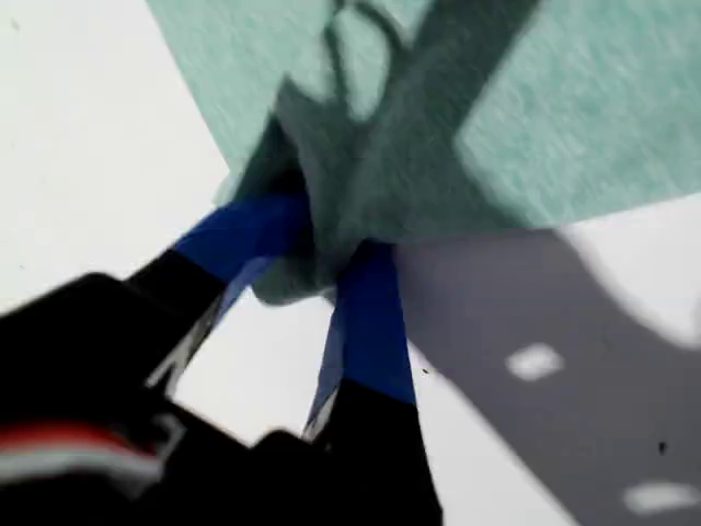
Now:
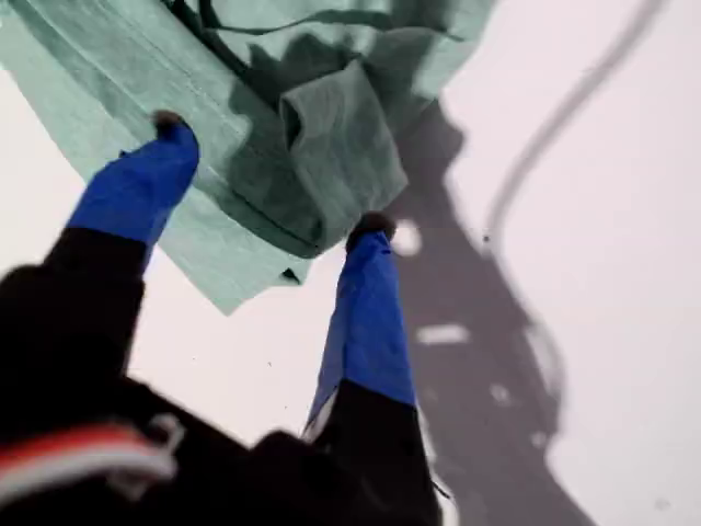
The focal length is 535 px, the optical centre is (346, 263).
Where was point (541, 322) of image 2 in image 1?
out of view
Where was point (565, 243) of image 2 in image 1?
out of view
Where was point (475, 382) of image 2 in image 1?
out of view
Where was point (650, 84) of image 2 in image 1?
out of view
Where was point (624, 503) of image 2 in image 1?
out of view
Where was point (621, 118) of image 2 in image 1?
out of view
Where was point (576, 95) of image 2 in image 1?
out of view
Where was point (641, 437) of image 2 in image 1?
out of view
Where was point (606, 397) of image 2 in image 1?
out of view
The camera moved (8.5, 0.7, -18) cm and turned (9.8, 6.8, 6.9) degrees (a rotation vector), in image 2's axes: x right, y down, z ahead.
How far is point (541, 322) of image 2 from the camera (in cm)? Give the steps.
Match in image 1: out of view, so can't triangulate
Depth by eye ≈ 22.7 cm
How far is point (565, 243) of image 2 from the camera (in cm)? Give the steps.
Match in image 1: out of view, so can't triangulate
Depth by eye ≈ 20.7 cm
